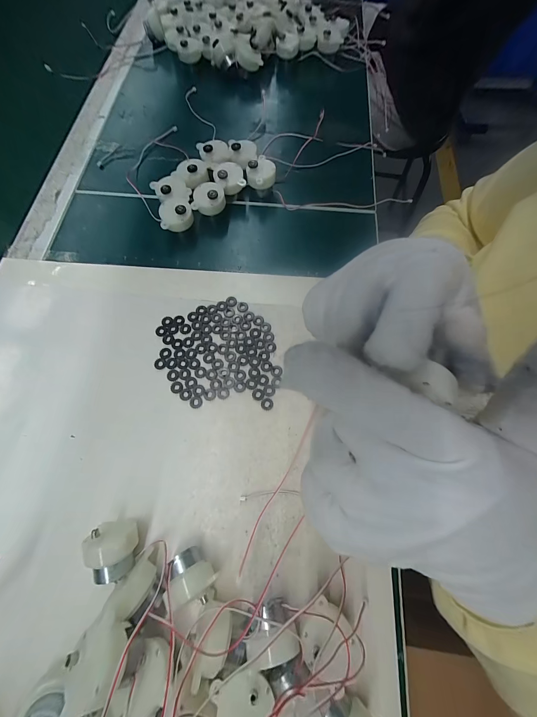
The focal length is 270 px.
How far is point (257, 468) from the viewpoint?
8.43 inches

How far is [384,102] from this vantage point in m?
0.581

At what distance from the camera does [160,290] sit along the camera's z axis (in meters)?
0.267

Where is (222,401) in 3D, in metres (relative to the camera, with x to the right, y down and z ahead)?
(-0.040, 0.037, 0.231)

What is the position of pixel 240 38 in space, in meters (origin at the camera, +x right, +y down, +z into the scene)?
(-0.037, -0.423, 0.353)

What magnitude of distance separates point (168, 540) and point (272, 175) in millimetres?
349

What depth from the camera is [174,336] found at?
0.818 ft

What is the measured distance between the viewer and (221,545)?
195 millimetres

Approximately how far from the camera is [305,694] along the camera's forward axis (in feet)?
0.453

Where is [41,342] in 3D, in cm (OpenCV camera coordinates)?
(-20.9, -1.4, 24.5)

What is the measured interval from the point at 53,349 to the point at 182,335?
0.384 ft

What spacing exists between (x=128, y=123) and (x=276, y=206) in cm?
23.8

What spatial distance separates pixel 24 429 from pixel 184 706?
219 millimetres

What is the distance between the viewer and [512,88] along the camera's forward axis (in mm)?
1354

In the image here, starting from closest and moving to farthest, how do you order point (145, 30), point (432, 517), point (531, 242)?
point (432, 517) → point (531, 242) → point (145, 30)

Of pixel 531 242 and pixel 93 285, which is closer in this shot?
pixel 531 242

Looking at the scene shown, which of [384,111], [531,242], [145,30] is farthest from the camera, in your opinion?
[384,111]

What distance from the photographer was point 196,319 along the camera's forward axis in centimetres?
25.5

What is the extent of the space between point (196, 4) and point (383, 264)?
53.2 centimetres

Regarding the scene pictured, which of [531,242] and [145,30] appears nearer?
[531,242]

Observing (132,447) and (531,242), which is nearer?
(531,242)

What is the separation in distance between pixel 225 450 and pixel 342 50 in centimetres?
56.1

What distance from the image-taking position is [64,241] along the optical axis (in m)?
0.286
